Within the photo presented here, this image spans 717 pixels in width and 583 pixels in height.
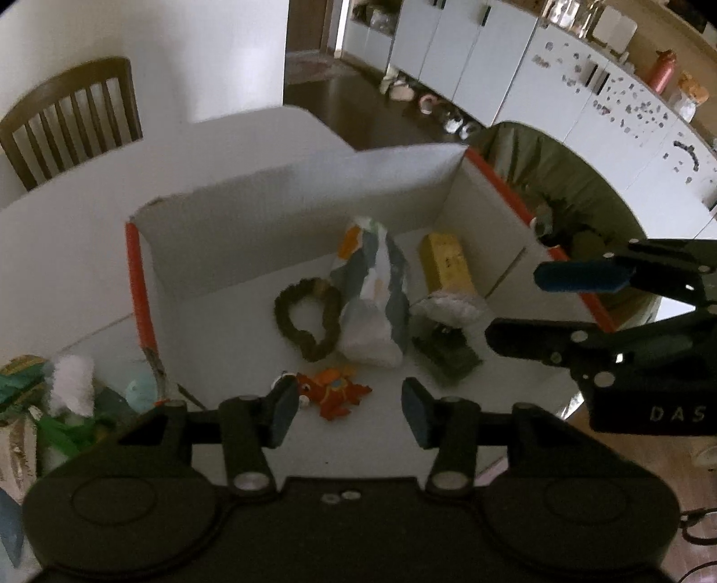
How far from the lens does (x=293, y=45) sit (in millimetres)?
2268

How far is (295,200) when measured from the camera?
9.36 inches

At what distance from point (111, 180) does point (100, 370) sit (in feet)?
0.842

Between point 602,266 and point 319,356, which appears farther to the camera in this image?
point 319,356

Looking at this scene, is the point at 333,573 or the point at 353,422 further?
the point at 353,422

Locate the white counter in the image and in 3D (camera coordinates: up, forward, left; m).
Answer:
(66, 250), at (0.050, 0.266, 0.323)

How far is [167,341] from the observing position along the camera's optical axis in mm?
168

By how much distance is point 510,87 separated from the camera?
1.450 meters

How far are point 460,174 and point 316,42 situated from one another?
9.767 ft

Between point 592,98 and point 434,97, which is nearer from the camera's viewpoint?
point 592,98

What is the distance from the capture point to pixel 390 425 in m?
0.237

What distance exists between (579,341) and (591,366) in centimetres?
1.1

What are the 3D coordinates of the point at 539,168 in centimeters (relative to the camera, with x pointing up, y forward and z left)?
(23.3, 53.4, -33.7)

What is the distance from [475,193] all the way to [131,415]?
343 mm

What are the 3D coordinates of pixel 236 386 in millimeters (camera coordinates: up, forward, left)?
(-70, 234, 91)

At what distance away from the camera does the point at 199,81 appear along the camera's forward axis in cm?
88.6

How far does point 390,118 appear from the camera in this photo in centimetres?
193.9

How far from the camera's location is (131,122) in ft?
2.391
